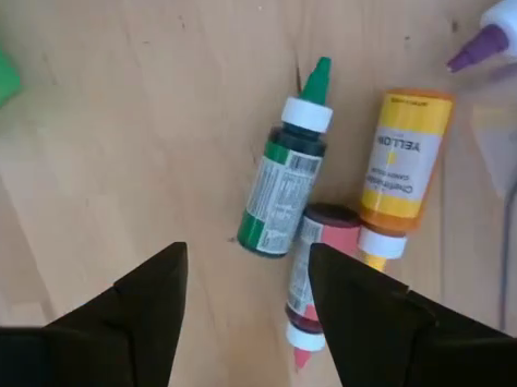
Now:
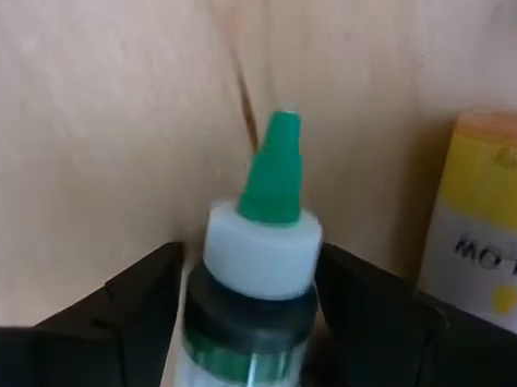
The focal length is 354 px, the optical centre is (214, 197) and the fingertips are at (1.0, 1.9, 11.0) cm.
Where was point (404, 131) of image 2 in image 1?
[368, 100]
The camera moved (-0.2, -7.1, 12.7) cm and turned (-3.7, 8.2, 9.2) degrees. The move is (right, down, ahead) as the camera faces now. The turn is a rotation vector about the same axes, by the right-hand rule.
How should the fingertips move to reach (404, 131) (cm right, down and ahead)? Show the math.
In image 1: (368, 100)
Lens distortion: small
With the camera's turn undone = (368, 100) rotated by (3.7, -8.2, -9.2) degrees = (295, 61)
Disparity in x = 295 - 404 = -109 px
Pixels from centre = 295 - 214 = 81 px
Depth = (focal length · move right - pixels from centre · move ahead) / disparity = (354 · (-0.2) - 81 · 12.7) / (-109) = (-70.8 - 1028.7) / (-109) = -1099.5 / (-109) = 10.1 cm
Right of the camera = (x - centre x) · depth / focal length = (404 - 214) · 10.1 / 354 = 5.4 cm
Down from the camera = (y - centre y) · depth / focal length = (131 - 197) · 10.1 / 354 = -1.9 cm
Offset = (right, down, depth) - fingertips = (5.4, -1.9, 10.1) - (1.0, 1.9, 11.0) = (4.4, -3.8, -0.9) cm
Between the fingers? no
